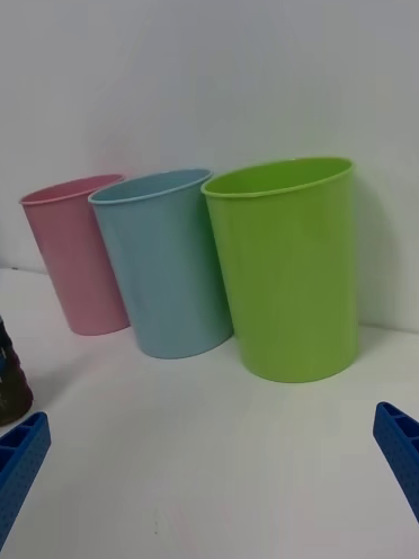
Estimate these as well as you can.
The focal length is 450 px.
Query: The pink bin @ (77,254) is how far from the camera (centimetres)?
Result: 64.3 cm
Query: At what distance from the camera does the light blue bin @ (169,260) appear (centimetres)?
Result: 53.2 cm
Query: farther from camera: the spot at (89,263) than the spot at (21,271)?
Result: no
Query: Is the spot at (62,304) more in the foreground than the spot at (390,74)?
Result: no
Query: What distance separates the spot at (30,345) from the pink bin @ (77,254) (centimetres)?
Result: 18.6 cm
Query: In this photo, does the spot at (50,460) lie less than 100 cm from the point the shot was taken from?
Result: yes
